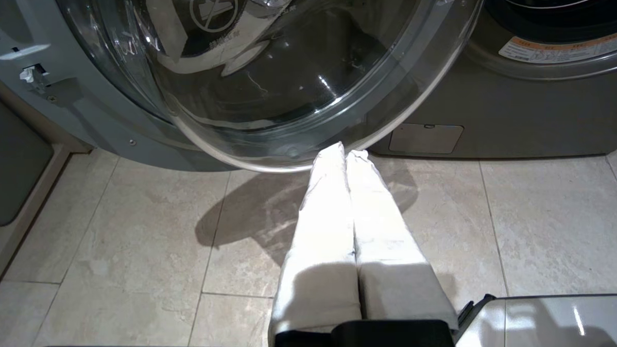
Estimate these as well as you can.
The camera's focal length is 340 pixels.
[request] the camera and point (196, 196) more than 40 cm apart? Yes or no?
[reply] yes
[request] Now find how far point (209, 254) is from point (9, 183). Report lengths in cm.
[reply] approximately 51.4 cm
[request] How far back from the lens is point (120, 235) (cm)?
[reply] approximately 86.1 cm
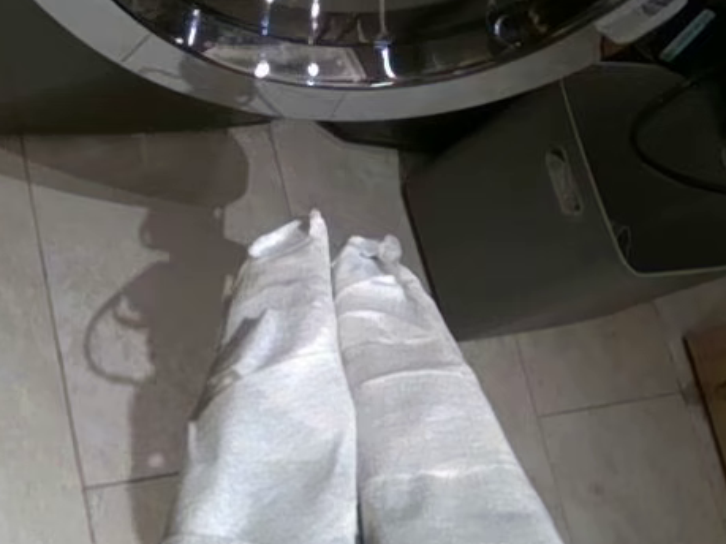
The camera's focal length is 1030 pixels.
[request] the camera and point (508, 339) more than 100 cm apart? Yes or no?
[reply] yes
[request] Now find how far point (125, 223) is from point (65, 98). Report lengths in cm.
[reply] approximately 16.7 cm
[request] How far back from the lens is point (519, 299) (cm)?
[reply] approximately 130.4 cm
